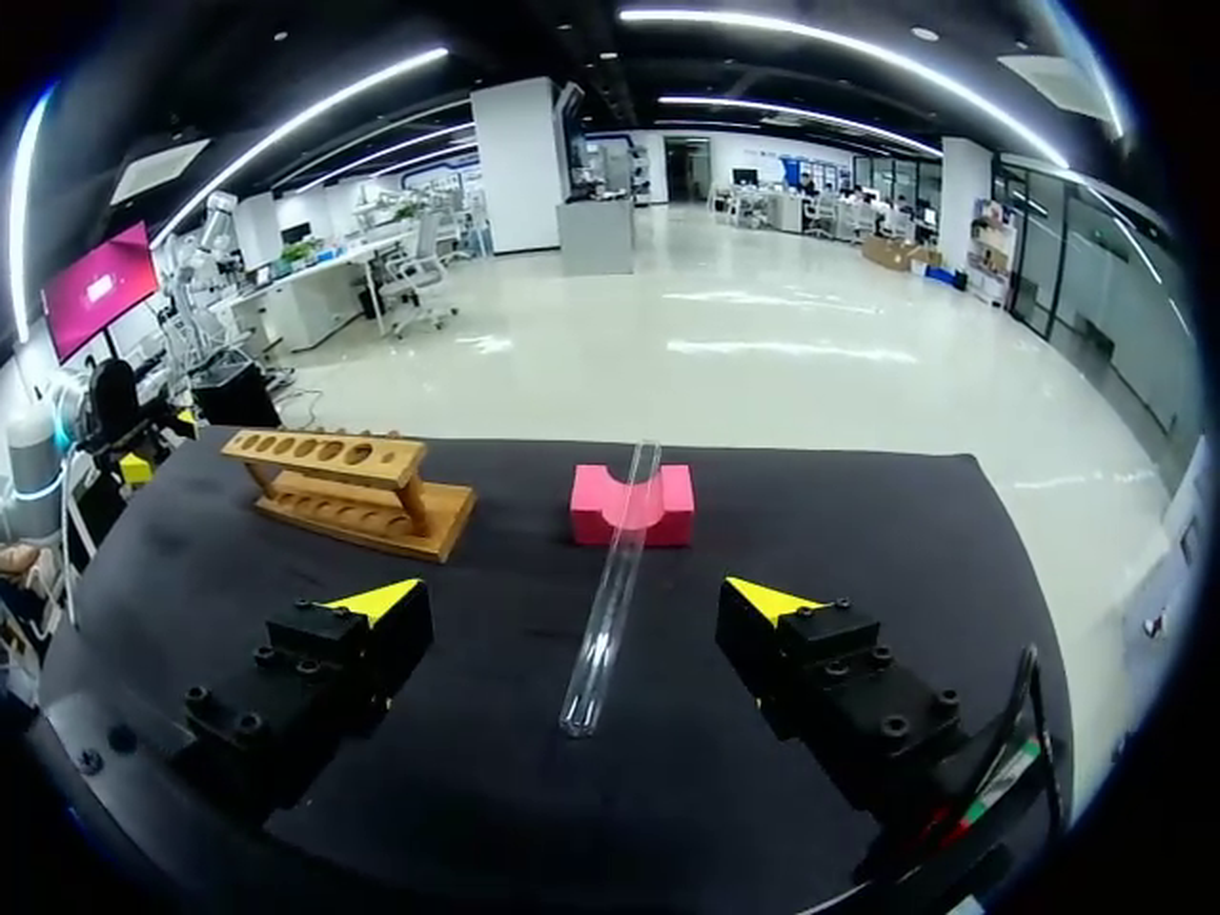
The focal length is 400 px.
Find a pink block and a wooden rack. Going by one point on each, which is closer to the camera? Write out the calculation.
Pink block: at (599, 496), depth ≈ 26.1 cm
Wooden rack: at (328, 490), depth ≈ 31.4 cm
Compare the depths: 26.1 < 31.4
Answer: pink block
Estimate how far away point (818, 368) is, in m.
2.042
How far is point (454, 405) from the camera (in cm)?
198.2
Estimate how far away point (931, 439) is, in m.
1.481
